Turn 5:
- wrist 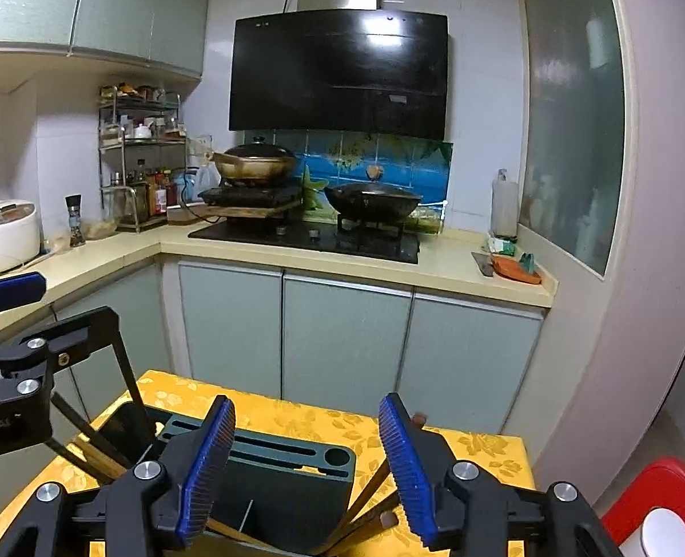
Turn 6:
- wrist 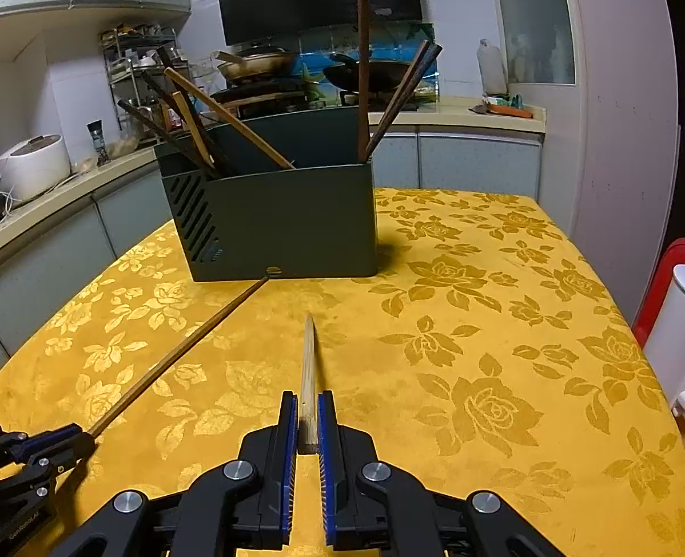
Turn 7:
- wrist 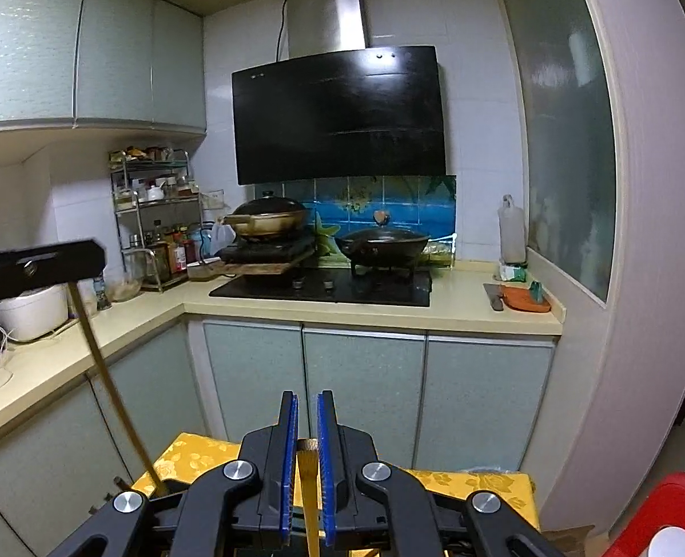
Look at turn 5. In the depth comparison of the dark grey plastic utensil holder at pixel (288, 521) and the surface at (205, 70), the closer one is the dark grey plastic utensil holder at pixel (288, 521).
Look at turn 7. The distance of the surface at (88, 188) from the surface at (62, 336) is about 60 cm.
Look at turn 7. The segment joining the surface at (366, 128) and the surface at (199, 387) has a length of 116 cm.
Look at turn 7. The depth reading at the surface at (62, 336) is 84 cm.
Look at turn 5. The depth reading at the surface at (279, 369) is 109 cm.
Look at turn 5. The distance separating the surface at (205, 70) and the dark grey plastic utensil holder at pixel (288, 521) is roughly 174 cm.
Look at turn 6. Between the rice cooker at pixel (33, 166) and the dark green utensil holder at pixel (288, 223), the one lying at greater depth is the rice cooker.
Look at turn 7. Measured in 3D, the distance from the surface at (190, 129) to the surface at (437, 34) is 116 cm.
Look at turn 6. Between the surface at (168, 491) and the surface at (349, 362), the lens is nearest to the surface at (168, 491).
